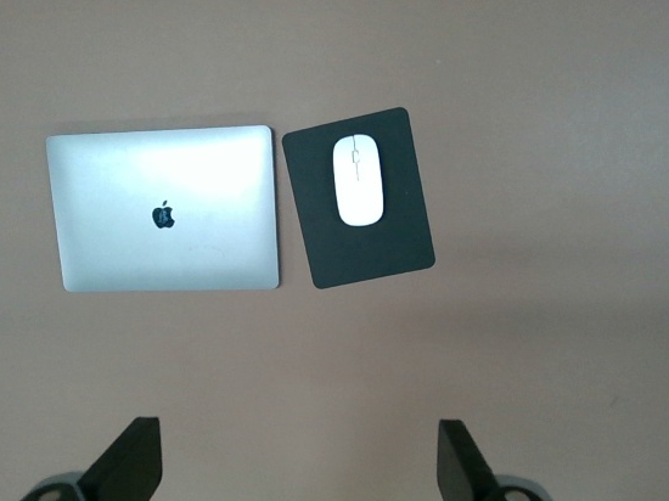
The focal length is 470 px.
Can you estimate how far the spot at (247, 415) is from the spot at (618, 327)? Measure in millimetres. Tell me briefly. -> Estimated: 519 mm.
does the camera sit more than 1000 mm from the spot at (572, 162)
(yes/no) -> no
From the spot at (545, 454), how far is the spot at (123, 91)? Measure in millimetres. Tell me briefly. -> approx 752 mm
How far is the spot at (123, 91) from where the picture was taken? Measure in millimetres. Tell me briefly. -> Around 611 mm.
